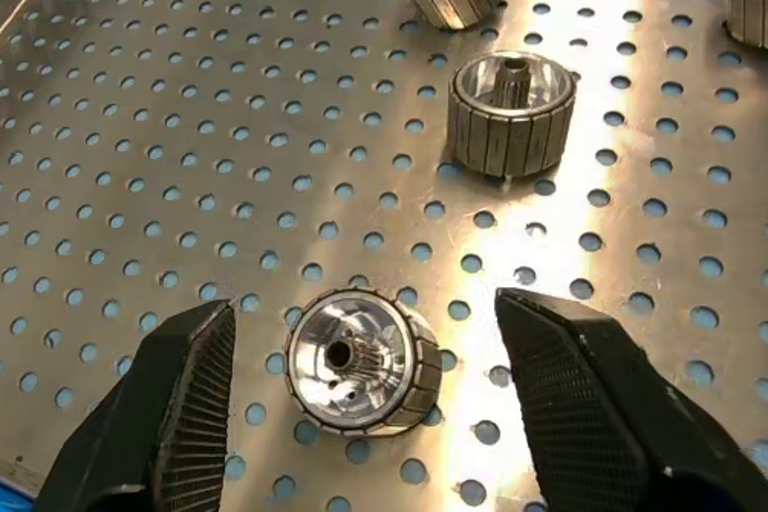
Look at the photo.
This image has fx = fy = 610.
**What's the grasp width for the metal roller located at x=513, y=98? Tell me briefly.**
Something like 34 millimeters.

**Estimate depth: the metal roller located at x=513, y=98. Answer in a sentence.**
The metal roller located at x=513, y=98 sits about 175 millimeters away.

